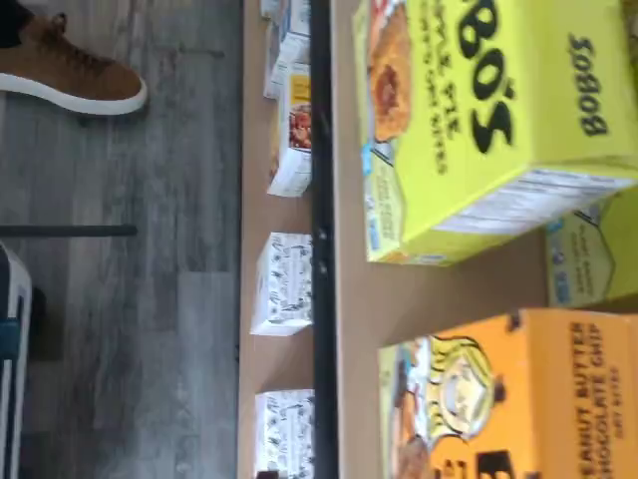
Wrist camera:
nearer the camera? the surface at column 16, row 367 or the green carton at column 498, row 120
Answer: green carton at column 498, row 120
